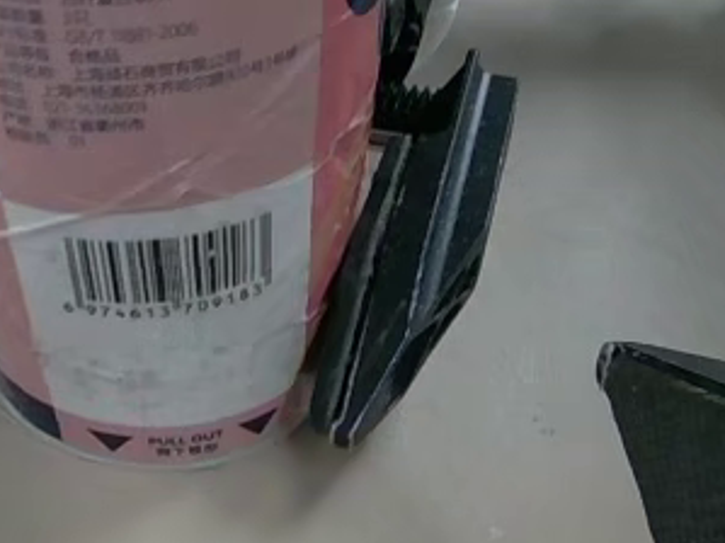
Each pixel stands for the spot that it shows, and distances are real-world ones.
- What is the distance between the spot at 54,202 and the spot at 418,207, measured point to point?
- 61 mm
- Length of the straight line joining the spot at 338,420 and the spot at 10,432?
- 60 mm
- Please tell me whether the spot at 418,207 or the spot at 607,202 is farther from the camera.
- The spot at 607,202
